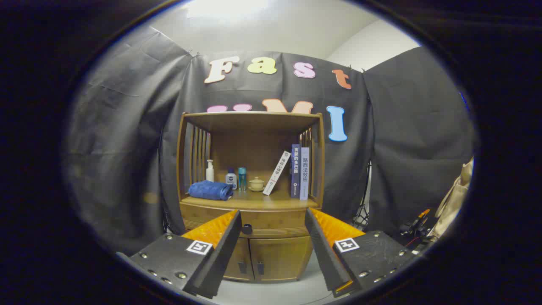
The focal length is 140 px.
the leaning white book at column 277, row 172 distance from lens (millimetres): 644
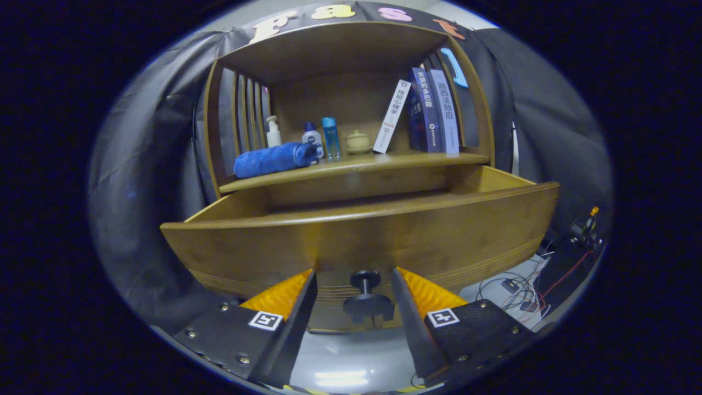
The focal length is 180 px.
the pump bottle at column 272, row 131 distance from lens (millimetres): 466
